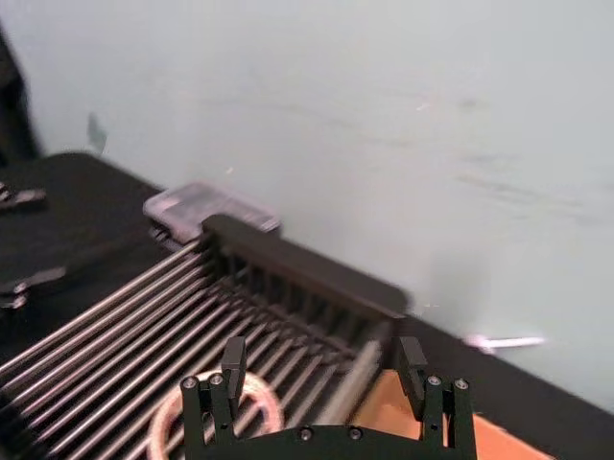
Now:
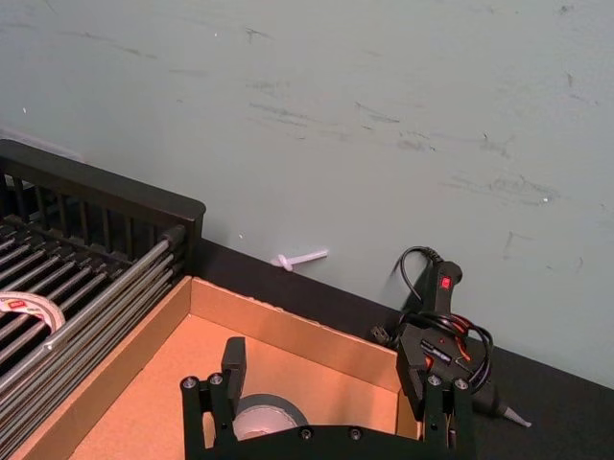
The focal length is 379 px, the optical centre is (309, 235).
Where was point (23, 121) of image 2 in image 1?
[229, 180]
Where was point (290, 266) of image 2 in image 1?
[490, 349]
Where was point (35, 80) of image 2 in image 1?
[242, 148]
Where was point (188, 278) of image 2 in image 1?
[390, 374]
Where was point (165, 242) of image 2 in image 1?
[375, 343]
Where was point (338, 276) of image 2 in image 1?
[551, 367]
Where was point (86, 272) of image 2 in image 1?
[288, 346]
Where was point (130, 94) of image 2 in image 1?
[326, 162]
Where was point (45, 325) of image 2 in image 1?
[261, 406]
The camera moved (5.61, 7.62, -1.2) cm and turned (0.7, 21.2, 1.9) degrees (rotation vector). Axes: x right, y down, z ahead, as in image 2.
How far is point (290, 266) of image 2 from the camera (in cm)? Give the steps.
In image 1: (490, 349)
Lens distortion: small
Without the rotation = (490, 349) rotated by (-0.7, -21.2, -1.9) degrees = (341, 340)
Disparity in y = 340 - 266 = 74 px
Pixels from centre = 340 - 235 = 105 px
Depth = (focal length * move down - pixels from centre * move ahead) / disparity = (379 * 7.62 - 105 * (-1.2)) / 74 = (2887.98 - (-126)) / 74 = 3013.98 / 74 = 40.7 cm
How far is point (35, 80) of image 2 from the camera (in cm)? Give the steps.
In image 1: (242, 148)
Lens distortion: small
Without the rotation = (242, 148) rotated by (-0.7, -21.2, -1.9) degrees = (76, 145)
Disparity in y = 145 - 80 = 65 px
Pixels from centre = 145 - 235 = -90 px
Depth = (focal length * move down - pixels from centre * move ahead) / disparity = (379 * 7.62 - (-90) * (-1.2)) / 65 = (2887.98 - 108) / 65 = 2779.98 / 65 = 42.8 cm
